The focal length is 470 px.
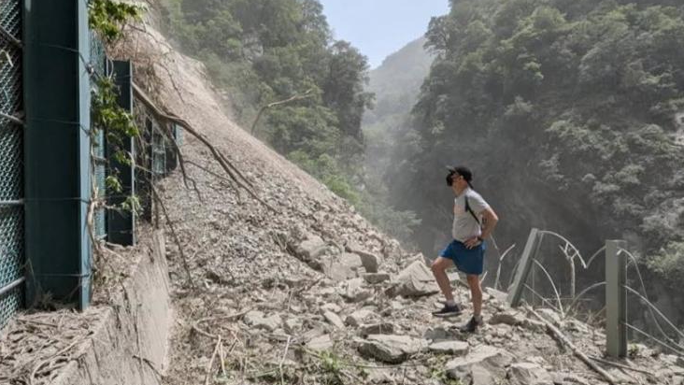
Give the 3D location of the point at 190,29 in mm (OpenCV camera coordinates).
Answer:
(-8978, -9626, 27176)

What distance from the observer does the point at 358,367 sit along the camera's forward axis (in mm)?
3260

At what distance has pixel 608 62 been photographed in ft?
98.5

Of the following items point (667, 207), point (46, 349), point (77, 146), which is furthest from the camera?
point (667, 207)

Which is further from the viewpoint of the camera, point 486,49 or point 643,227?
point 486,49

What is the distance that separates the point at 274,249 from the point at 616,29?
32622 mm

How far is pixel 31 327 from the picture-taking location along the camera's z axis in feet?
6.39

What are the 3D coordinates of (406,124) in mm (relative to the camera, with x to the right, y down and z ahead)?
(6925, -7267, 49927)

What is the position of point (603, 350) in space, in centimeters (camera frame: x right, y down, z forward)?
(218, 132, 395)

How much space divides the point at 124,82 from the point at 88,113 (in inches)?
53.4

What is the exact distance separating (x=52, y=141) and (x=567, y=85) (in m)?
35.3

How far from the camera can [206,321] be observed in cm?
393

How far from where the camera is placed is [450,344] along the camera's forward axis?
3640 millimetres

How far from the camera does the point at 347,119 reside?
3549 centimetres

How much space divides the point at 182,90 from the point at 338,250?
4595 mm

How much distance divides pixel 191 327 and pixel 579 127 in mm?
30630

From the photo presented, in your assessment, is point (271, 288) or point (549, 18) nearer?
point (271, 288)

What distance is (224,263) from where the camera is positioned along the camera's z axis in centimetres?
506

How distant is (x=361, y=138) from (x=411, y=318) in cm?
3307

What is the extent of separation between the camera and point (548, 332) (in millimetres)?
4212

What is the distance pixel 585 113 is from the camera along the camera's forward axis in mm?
30282

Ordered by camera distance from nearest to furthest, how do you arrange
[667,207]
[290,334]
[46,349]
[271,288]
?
1. [46,349]
2. [290,334]
3. [271,288]
4. [667,207]

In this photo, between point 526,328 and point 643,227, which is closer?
point 526,328
